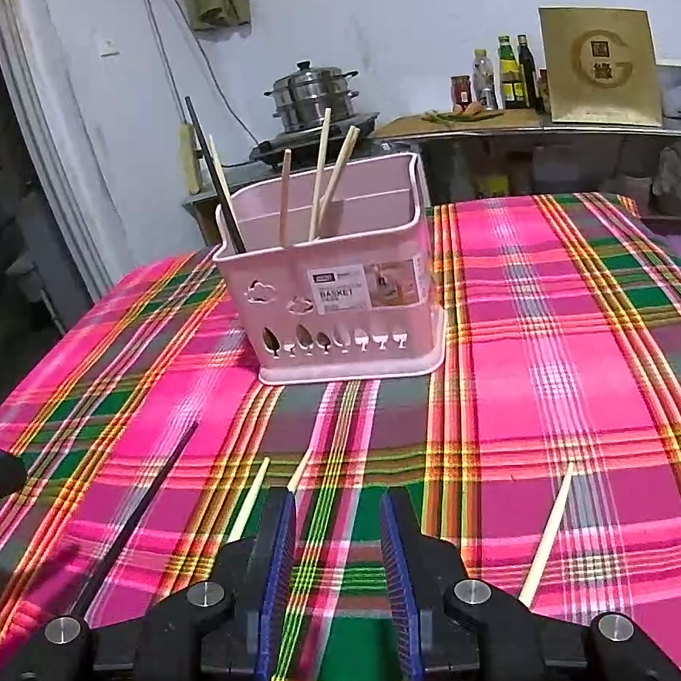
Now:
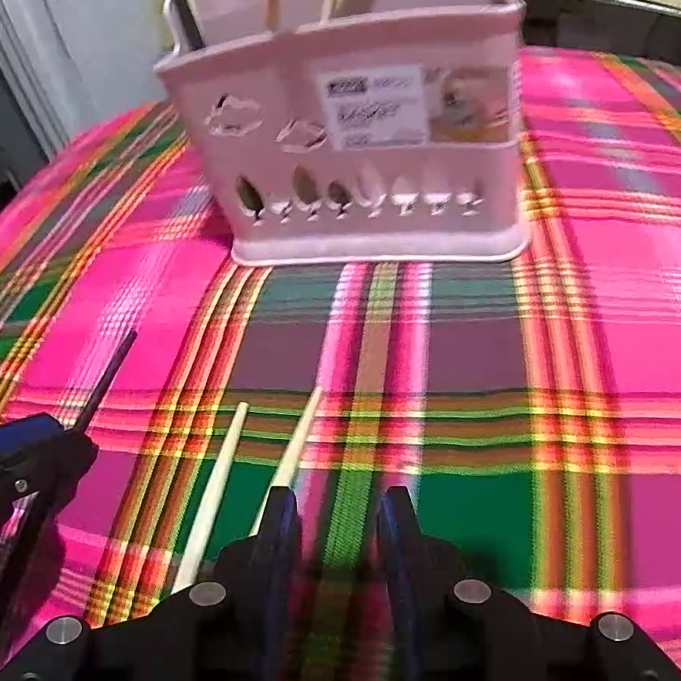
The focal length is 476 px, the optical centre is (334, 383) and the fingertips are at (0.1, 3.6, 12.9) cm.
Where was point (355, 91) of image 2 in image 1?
[328, 280]
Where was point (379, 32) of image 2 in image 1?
[340, 245]
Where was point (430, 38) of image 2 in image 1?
[368, 247]
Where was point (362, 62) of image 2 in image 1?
[331, 263]
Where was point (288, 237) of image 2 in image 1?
[294, 366]
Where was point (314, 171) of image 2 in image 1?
[308, 326]
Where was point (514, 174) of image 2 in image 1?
[424, 321]
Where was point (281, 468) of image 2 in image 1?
[287, 489]
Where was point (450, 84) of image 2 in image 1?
[380, 273]
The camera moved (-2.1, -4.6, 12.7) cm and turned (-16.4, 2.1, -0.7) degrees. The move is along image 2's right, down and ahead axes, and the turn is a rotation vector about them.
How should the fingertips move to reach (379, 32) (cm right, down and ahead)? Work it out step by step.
Match in image 1: (340, 245)
Lens distortion: too large to triangulate
Estimated depth: about 12.7 cm
Right of the camera: about 1.5 cm
Down from the camera: about -11.8 cm
From the fingertips = (right, down, depth) - fingertips = (1.5, -11.8, 12.7) - (0.1, 3.6, 12.9) = (1.4, -15.4, -0.2) cm
If I closed now, would that point be between the fingertips? no
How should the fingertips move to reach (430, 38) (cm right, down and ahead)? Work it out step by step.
Match in image 1: (368, 247)
Lens distortion: too large to triangulate
Estimated depth: about 12.6 cm
Right of the camera: about 3.2 cm
Down from the camera: about -11.6 cm
From the fingertips = (right, down, depth) - fingertips = (3.2, -11.6, 12.6) - (0.1, 3.6, 12.9) = (3.1, -15.2, -0.3) cm
If I closed now, would that point be between the fingertips? no
